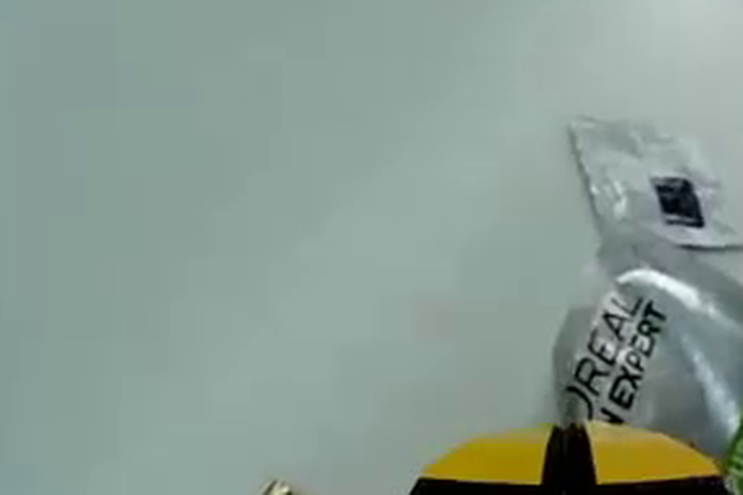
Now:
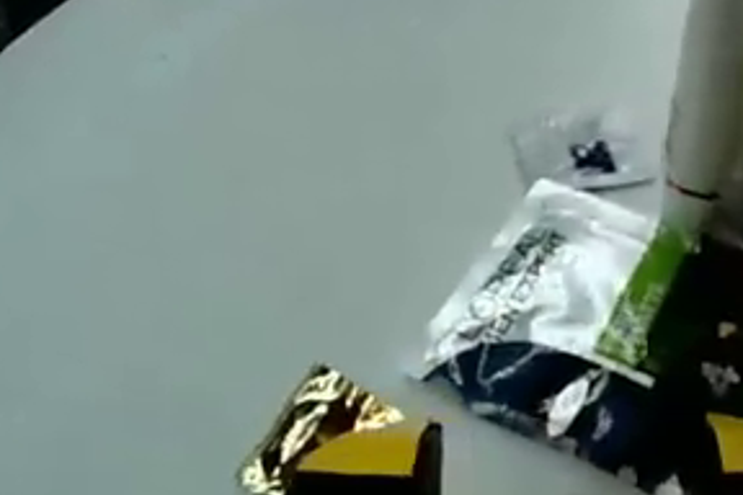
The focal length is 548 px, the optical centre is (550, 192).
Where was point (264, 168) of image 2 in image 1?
[203, 91]
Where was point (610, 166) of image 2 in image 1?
[698, 218]
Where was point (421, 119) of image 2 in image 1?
[450, 80]
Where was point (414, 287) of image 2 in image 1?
[452, 357]
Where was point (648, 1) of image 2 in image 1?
[705, 13]
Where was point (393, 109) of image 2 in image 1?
[408, 54]
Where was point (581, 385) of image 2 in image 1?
out of view
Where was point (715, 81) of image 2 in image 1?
out of view
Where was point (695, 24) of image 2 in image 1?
out of view
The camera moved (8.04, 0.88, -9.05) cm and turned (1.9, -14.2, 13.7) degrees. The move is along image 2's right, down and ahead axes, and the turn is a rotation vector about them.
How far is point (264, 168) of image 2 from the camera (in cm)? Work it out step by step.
Same point in image 1: (203, 91)
Lens distortion: too large to triangulate
Depth ~ 29.1 cm
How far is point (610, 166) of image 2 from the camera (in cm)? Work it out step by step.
Same point in image 1: (698, 218)
Lens distortion: small
With the camera's turn undone = (698, 218) rotated by (-1.9, 14.2, -13.7) degrees = (861, 183)
Disparity in x = 861 - 610 = 251 px
Pixels from centre = 861 - 550 = 311 px
Depth = (focal length * move right - pixels from centre * move ahead) / disparity = (548 * 8.04 - 311 * (-9.05)) / 251 = (4405.92 - (-2814.55)) / 251 = 7220.47 / 251 = 28.8 cm
